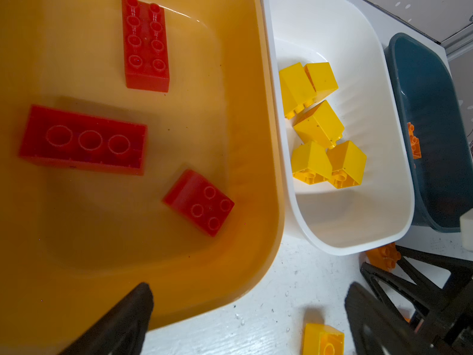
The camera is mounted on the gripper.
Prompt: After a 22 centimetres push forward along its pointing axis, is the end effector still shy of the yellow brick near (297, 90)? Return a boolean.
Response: False

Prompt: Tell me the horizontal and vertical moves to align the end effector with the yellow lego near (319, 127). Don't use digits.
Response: Right eight centimetres / up three centimetres.

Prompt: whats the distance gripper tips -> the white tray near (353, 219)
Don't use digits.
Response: Twenty centimetres.

